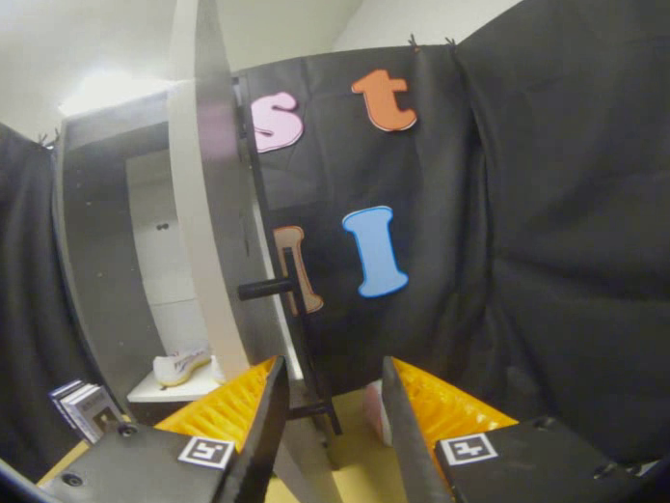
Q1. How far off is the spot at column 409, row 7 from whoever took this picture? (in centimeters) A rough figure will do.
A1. 113 cm.

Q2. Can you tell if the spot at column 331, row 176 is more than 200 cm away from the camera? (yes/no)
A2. No.

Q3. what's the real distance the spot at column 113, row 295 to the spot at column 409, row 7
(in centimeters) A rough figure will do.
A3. 188 cm.

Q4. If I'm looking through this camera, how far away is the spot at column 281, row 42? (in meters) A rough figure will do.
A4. 2.18 m.

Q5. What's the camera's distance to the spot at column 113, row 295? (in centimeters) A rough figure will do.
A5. 53 cm.

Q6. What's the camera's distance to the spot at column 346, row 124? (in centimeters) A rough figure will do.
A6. 95 cm.

